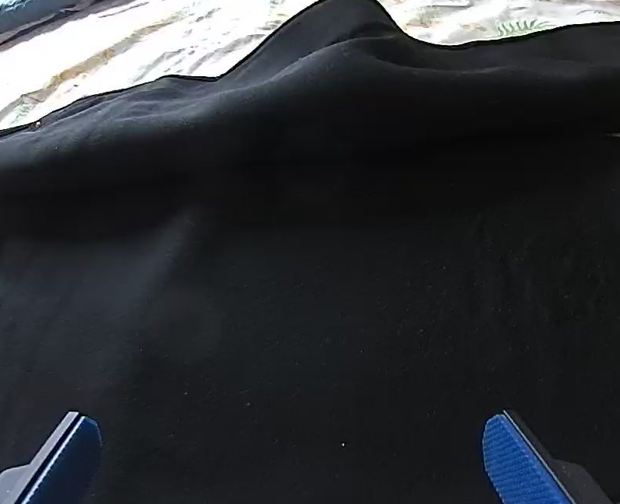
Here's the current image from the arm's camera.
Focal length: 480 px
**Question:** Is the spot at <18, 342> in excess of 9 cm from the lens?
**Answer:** yes

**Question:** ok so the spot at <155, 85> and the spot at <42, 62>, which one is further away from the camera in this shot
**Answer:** spot at <42, 62>

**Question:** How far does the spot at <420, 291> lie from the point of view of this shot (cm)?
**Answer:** 16.4

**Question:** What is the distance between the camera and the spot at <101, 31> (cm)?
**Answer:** 55.8

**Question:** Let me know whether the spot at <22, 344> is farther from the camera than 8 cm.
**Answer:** yes

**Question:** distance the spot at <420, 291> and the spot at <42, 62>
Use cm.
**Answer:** 59.6

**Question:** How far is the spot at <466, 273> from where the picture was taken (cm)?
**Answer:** 16.6

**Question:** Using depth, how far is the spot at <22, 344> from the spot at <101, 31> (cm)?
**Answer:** 53.4

